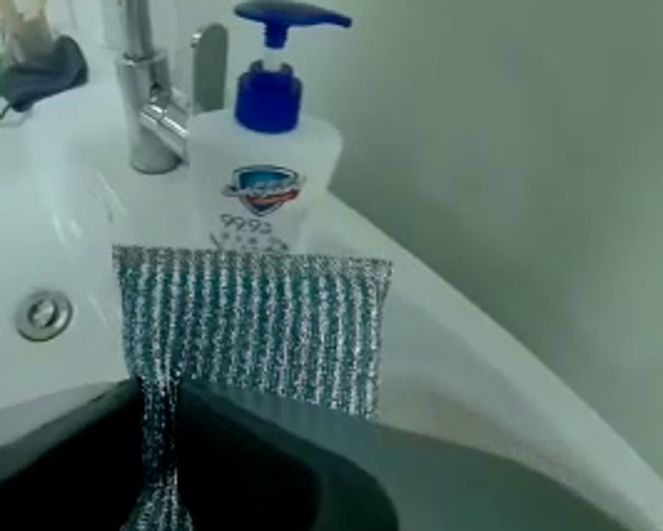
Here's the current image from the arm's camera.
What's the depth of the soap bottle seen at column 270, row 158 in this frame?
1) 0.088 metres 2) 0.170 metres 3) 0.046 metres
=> 2) 0.170 metres
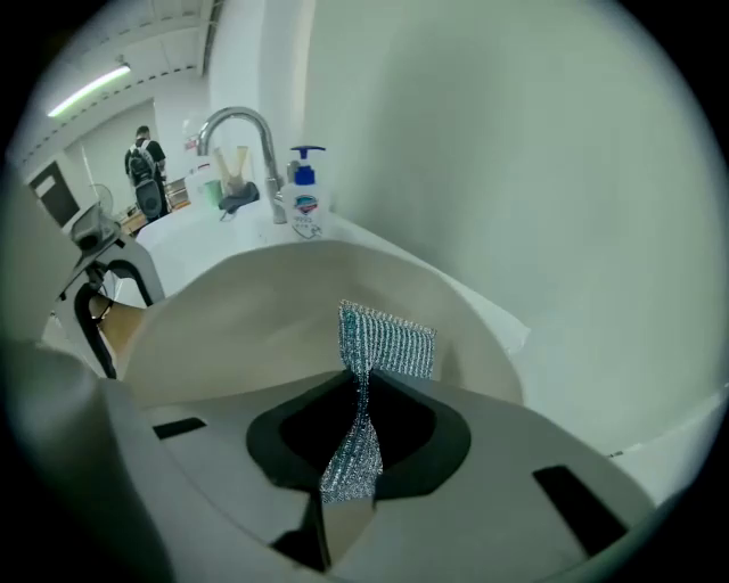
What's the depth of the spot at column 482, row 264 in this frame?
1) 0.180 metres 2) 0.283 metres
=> 2) 0.283 metres
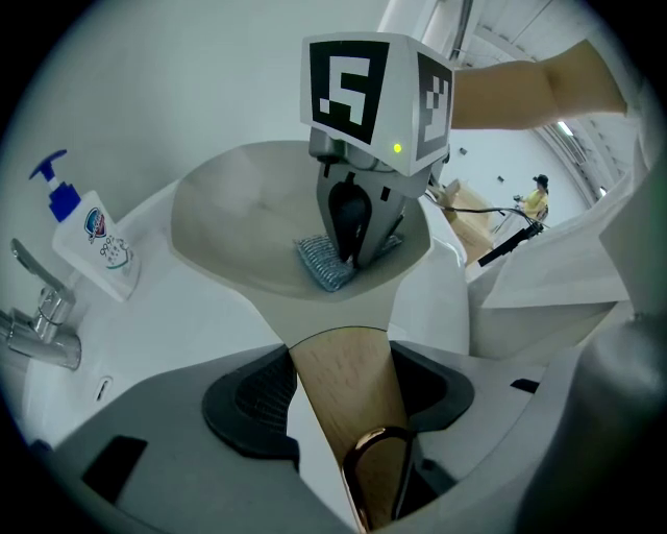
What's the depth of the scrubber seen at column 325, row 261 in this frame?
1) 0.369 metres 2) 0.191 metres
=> 2) 0.191 metres
